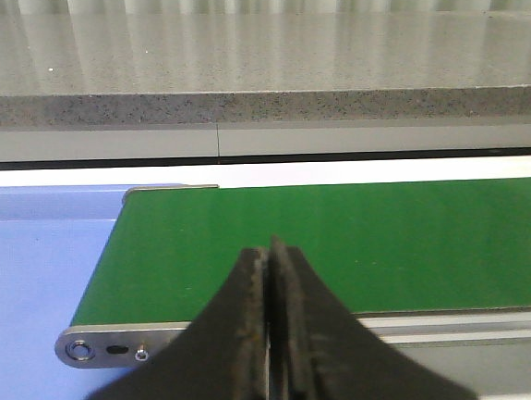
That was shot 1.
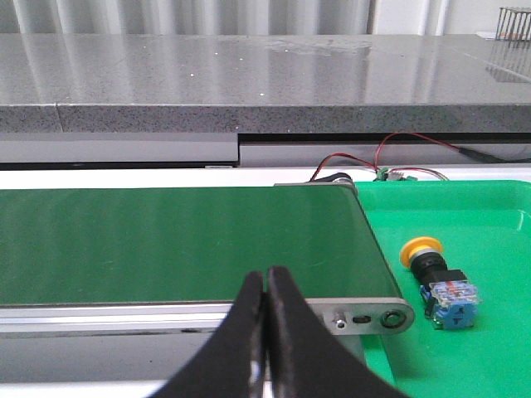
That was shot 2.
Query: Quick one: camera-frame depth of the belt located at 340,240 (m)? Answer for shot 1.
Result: About 0.321 m
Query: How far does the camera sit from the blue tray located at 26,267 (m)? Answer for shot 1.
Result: About 0.405 m
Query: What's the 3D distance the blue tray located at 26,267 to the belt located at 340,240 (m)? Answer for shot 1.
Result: About 0.277 m
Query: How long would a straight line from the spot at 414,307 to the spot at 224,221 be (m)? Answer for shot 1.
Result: About 0.148 m
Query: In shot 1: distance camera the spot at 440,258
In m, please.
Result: About 0.302 m
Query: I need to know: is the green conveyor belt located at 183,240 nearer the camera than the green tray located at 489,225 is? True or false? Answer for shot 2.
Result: True
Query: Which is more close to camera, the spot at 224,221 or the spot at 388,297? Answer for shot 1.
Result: The spot at 388,297
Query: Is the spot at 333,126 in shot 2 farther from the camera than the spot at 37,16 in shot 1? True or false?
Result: False
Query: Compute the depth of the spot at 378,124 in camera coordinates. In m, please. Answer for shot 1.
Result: About 0.571 m
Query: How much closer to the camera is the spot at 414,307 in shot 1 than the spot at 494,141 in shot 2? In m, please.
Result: 0.321 m
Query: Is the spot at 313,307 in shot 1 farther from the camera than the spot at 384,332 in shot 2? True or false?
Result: False
